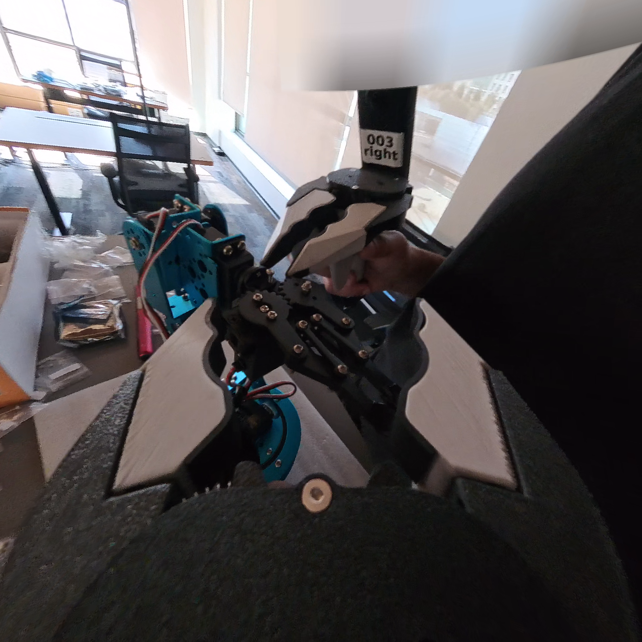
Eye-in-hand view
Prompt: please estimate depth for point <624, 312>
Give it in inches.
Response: The z-distance from the camera to point <624, 312> is 5.9 inches.

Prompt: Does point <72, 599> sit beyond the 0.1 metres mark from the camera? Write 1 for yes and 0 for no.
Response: 0

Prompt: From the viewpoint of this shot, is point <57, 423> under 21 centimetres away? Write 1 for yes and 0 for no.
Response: 0

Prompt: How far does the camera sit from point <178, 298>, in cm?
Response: Point <178, 298> sits 18.8 centimetres from the camera.

